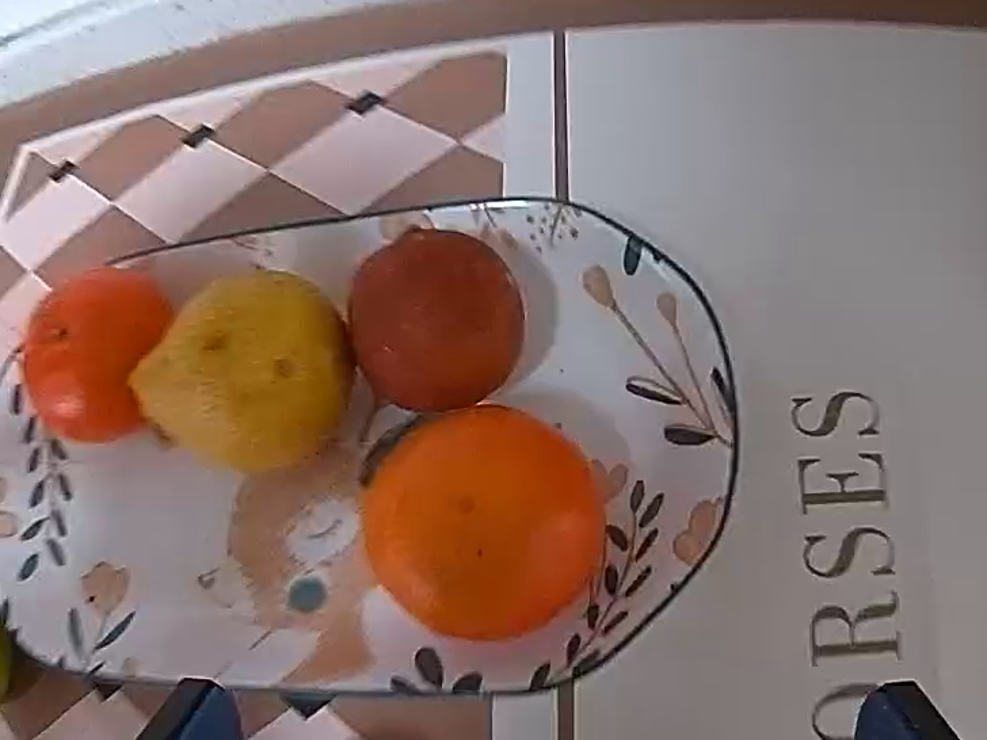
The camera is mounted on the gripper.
Operator: Which one, the lemon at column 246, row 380 or the dark orange at column 479, row 514, is not the rightmost of the two?
Robot: The lemon.
Operator: If the camera pans right, will the lemon drift toward the middle of the frame?
Robot: No.
Operator: Suppose the photo is turned upside down. Does the lemon end up nearer the bottom than the dark orange at column 479, row 514?
Robot: Yes.
